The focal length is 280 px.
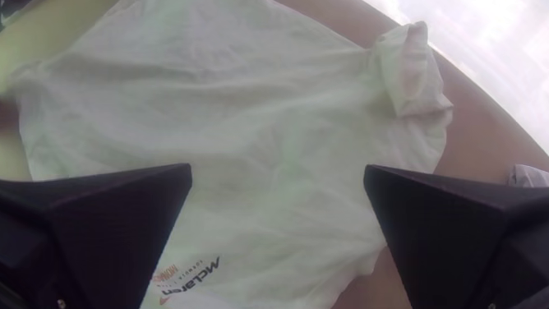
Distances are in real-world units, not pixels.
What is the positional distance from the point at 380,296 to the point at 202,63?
37.0 centimetres

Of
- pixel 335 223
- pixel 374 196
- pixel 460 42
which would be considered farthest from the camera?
pixel 460 42

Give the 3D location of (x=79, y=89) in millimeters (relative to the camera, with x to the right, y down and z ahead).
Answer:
(-298, -84, 346)

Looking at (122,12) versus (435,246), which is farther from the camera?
(122,12)

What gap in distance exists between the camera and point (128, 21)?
0.40 metres

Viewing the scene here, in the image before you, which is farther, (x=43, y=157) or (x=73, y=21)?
(x=73, y=21)

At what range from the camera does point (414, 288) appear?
0.08 meters

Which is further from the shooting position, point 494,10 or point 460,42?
point 460,42

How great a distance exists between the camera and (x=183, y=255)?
270mm

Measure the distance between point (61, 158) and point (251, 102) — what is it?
0.28 m

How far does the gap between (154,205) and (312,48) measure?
0.35 meters

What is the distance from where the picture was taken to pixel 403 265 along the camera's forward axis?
0.08 meters

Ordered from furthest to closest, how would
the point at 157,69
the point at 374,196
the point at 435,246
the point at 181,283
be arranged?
1. the point at 157,69
2. the point at 181,283
3. the point at 374,196
4. the point at 435,246

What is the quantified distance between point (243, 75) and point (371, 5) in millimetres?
255

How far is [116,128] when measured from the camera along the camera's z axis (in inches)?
12.89

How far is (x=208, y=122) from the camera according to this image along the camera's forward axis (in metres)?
0.34

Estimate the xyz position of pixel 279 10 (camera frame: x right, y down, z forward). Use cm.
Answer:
(0.8, -22.4, 40.0)

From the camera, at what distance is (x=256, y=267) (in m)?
0.27

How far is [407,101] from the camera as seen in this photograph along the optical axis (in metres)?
0.33

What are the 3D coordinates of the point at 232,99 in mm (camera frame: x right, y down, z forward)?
(-52, -69, 348)

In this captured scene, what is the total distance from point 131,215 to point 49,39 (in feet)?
1.84

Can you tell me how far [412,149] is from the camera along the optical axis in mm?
326
